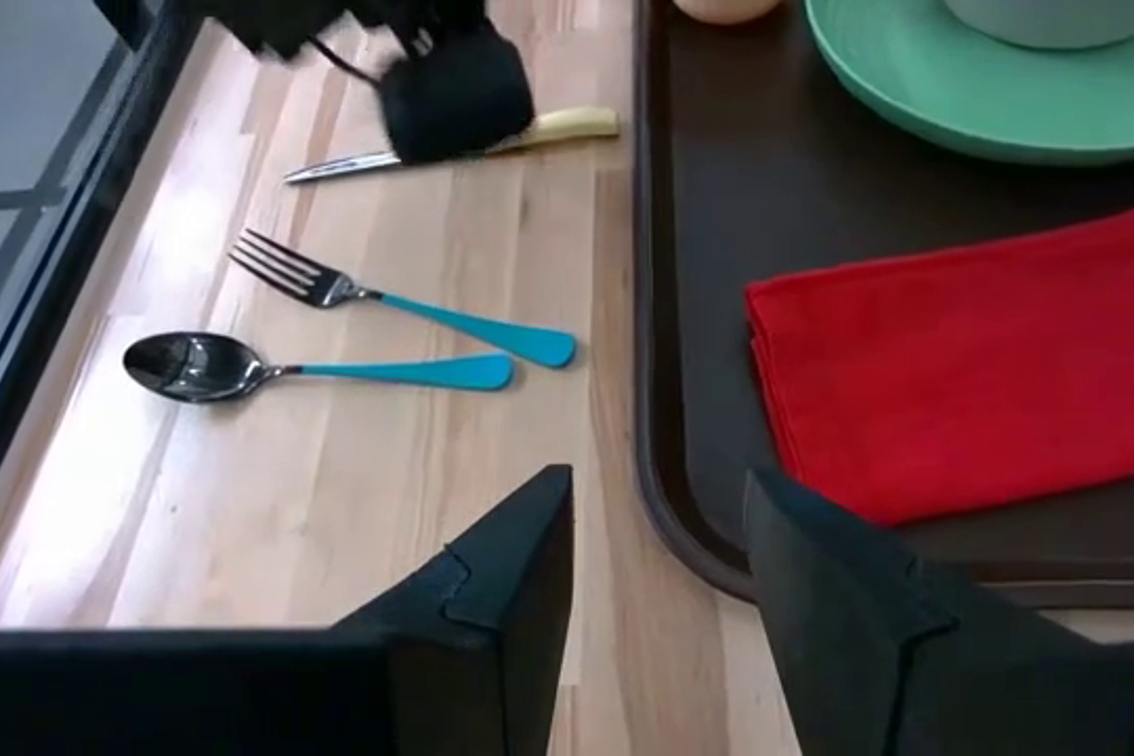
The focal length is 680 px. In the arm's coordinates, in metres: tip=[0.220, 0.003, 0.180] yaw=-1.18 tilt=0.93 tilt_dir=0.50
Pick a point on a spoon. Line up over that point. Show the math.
Spoon: pixel (288, 370)
Going straight down, the gripper lands at: (709, 687)
Error right in the image ≈ -0.204 m
Error up in the image ≈ 0.155 m
Image right, in the arm's axes = (cos(yaw), sin(yaw)) = (cos(-1.18), sin(-1.18)) = (0.381, -0.925)
Image up, in the arm's axes = (-sin(yaw), cos(yaw)) = (0.925, 0.381)
Move = error right * image right + error up * image up = -0.204 * (0.381, -0.925) + 0.155 * (0.925, 0.381) = (0.066, 0.248) m
Target = tip + move = (0.220, 0.003) + (0.066, 0.248) = (0.286, 0.251) m
Length of the move = sqrt(0.066^2 + 0.248^2) = 0.257 m
Lined up before the move (within 0.02 m)? 0.257 >= 0.02, so no
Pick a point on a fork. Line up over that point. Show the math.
Fork: pixel (393, 305)
Going straight down, the gripper lands at: (709, 687)
Error right in the image ≈ -0.152 m
Error up in the image ≈ 0.192 m
Image right, in the arm's axes = (cos(yaw), sin(yaw)) = (cos(-1.18), sin(-1.18)) = (0.381, -0.925)
Image up, in the arm's axes = (-sin(yaw), cos(yaw)) = (0.925, 0.381)
Move = error right * image right + error up * image up = -0.152 * (0.381, -0.925) + 0.192 * (0.925, 0.381) = (0.120, 0.214) m
Target = tip + move = (0.220, 0.003) + (0.120, 0.214) = (0.340, 0.217) m
Length of the move = sqrt(0.120^2 + 0.214^2) = 0.245 m
Lined up before the move (within 0.02 m)? 0.245 >= 0.02, so no
